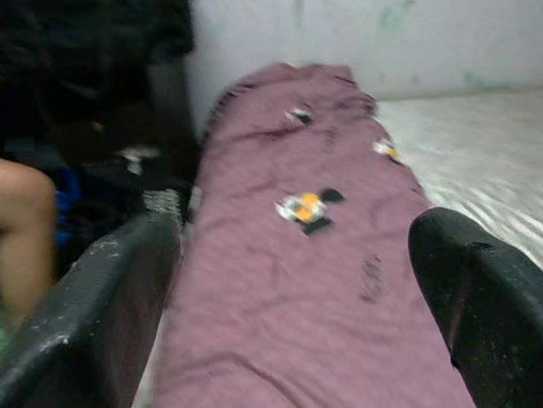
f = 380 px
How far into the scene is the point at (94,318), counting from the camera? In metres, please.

0.059

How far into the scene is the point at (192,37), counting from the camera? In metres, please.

0.988

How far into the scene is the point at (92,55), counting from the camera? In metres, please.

0.876

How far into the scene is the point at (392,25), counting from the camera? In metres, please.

1.214

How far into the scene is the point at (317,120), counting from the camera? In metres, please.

1.043

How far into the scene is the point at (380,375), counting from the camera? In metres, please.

0.413

